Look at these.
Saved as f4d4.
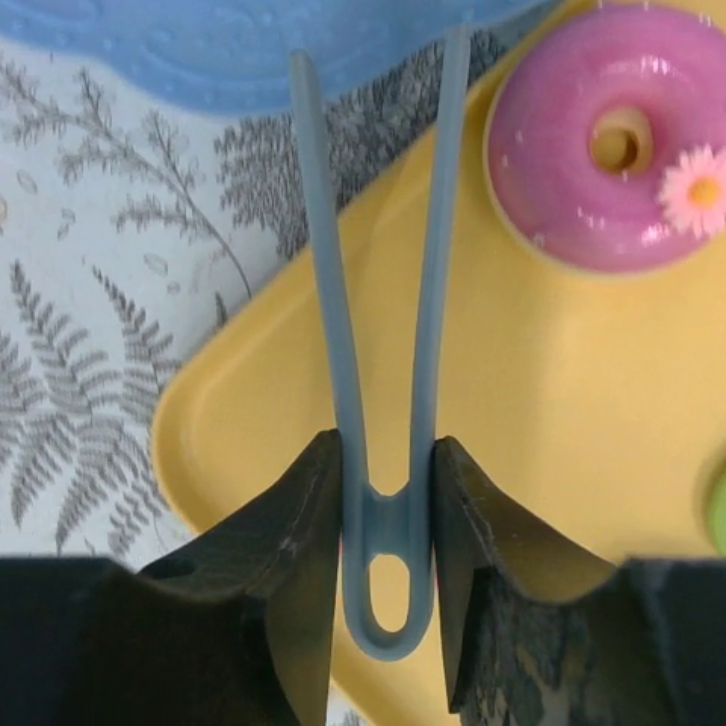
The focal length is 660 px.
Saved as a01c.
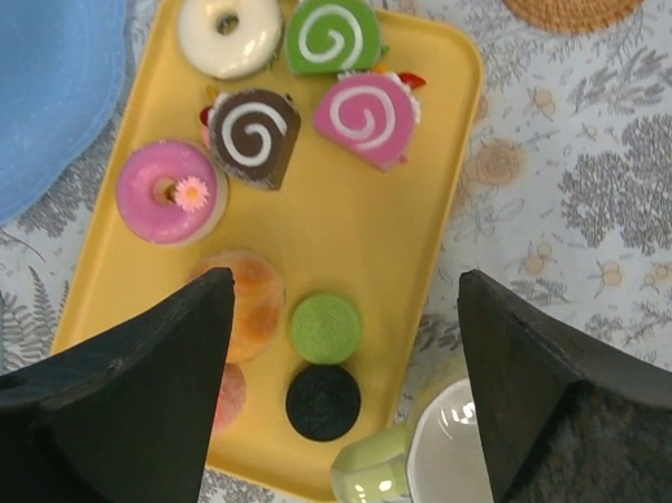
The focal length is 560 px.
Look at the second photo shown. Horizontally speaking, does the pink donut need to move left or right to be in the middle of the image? right
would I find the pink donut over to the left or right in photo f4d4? right
